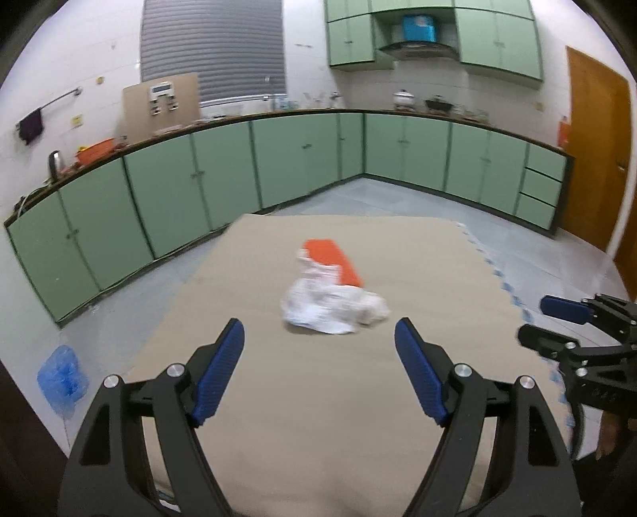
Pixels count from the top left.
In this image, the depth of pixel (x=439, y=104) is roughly 183 centimeters.
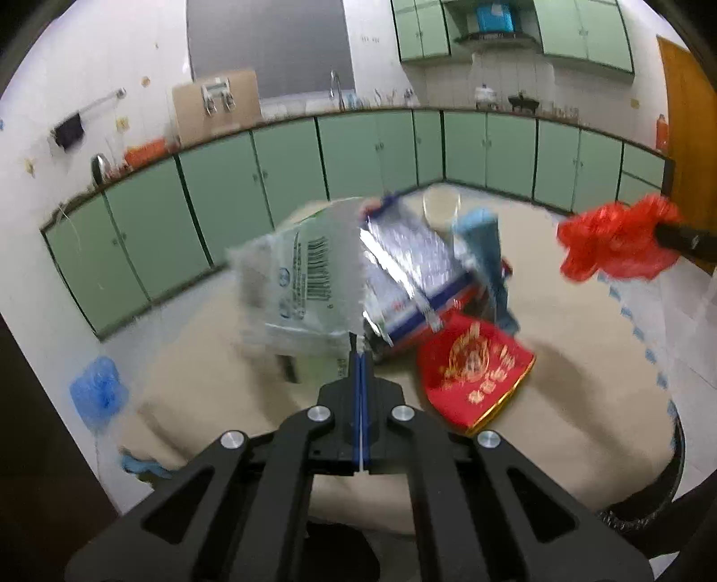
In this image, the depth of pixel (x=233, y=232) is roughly 148 centimeters.
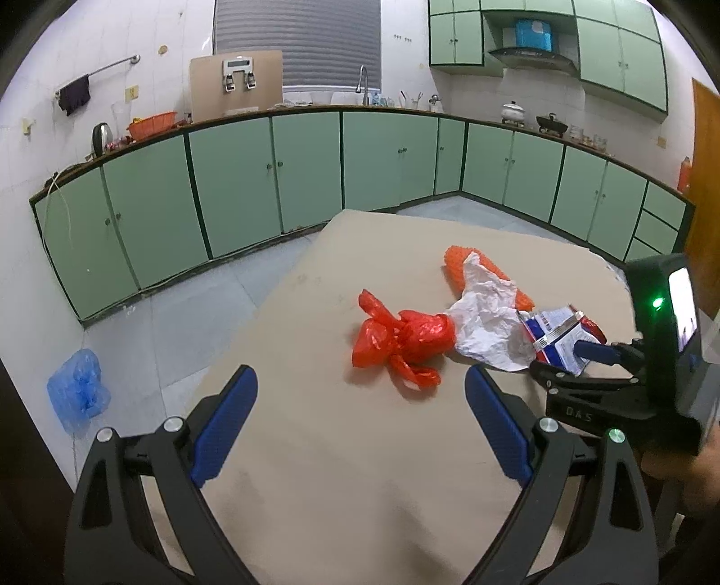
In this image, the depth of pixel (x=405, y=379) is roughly 22 centimeters.
